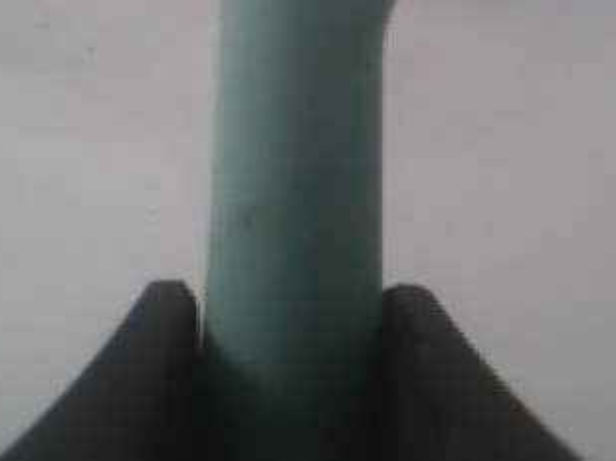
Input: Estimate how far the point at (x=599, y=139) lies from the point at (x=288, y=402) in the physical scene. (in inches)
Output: 11.8 inches
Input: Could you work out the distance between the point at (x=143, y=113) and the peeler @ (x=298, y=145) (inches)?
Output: 10.4 inches
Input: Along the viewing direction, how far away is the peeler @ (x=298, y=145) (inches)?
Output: 4.0 inches
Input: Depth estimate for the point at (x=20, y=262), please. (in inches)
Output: 13.4 inches
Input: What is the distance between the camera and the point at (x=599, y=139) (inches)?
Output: 14.8 inches
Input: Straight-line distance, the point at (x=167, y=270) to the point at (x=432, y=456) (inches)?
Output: 10.5 inches
